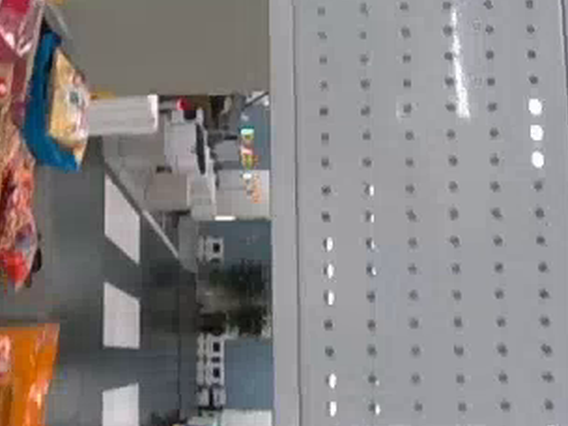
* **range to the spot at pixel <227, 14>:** 6.4 feet
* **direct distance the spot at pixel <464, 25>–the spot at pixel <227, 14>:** 5.1 feet
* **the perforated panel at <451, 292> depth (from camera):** 1.4 feet
